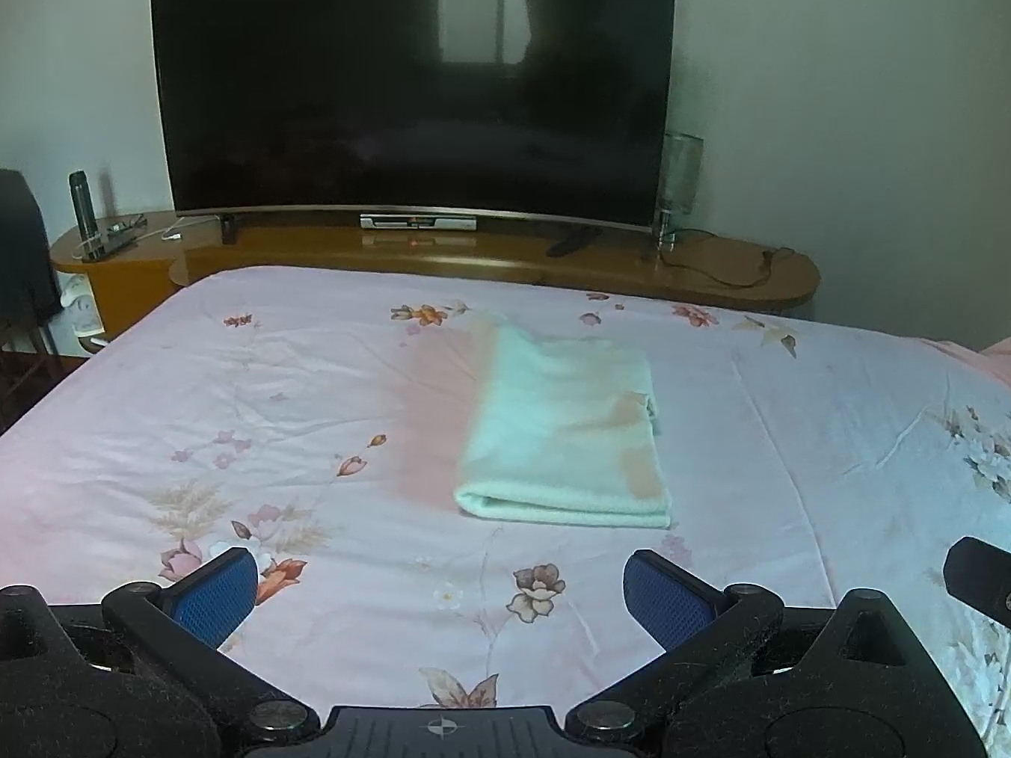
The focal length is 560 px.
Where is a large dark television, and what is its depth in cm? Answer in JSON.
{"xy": [413, 75], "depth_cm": 104.9}
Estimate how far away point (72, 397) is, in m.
0.57
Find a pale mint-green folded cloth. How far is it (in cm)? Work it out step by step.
Pixel: (561, 427)
Edge pixels: (472, 416), (656, 444)
Apparent span = sqrt((656 - 472)**2 + (444 - 416)**2) = 186 px
Actual span ~ 17.0 cm
Depth = focal length * actual span / apparent span = 560 * 17.0 / 186 = 51.2 cm
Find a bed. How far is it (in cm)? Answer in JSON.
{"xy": [293, 412], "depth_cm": 56.1}
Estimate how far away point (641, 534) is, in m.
0.44
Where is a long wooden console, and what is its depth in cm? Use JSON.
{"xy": [443, 255], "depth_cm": 119.3}
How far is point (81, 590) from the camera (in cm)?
36.8
